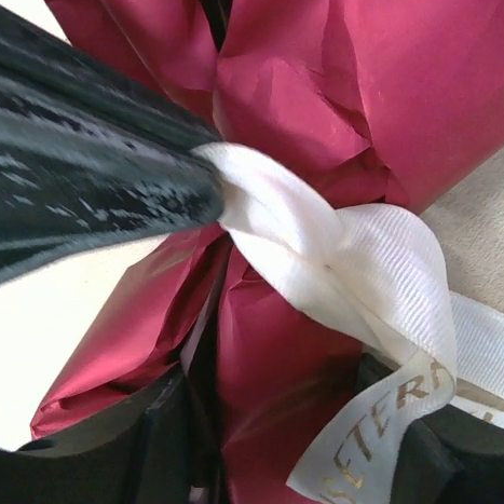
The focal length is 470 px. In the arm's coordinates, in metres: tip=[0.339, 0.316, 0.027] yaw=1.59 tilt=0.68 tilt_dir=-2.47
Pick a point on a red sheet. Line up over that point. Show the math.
Red sheet: at (378, 83)
Spot straight below the gripper: (279, 366)
Offset right in the picture ≈ 0.038 m
Offset up in the picture ≈ 0.077 m
Picture right, in the arm's axes = (cos(yaw), sin(yaw)) = (cos(1.59), sin(1.59)) = (-0.019, 1.000)
Picture up, in the arm's axes = (-sin(yaw), cos(yaw)) = (-1.000, -0.019)
Move = offset right × picture right + offset up × picture up = 0.038 × (-0.019, 1.000) + 0.077 × (-1.000, -0.019) = (-0.078, 0.037) m
New position = tip + move = (0.339, 0.316) + (-0.078, 0.037) = (0.261, 0.353) m
Distance to move = √((-0.078)² + 0.037²) = 0.086 m
Already lined up (within 0.02 m)? 0.086 ≥ 0.02, so no
